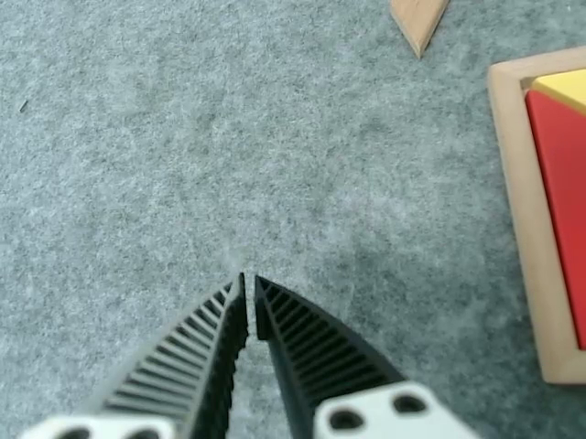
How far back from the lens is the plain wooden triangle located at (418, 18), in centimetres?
18.2 cm
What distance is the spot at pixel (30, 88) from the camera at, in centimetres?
26.8 cm
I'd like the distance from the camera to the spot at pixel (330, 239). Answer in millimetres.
169 mm
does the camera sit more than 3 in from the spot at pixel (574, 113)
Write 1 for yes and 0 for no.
1
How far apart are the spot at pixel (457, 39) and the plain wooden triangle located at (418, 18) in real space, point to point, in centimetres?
1.9 cm
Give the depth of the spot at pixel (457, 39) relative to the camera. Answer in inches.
6.9 in
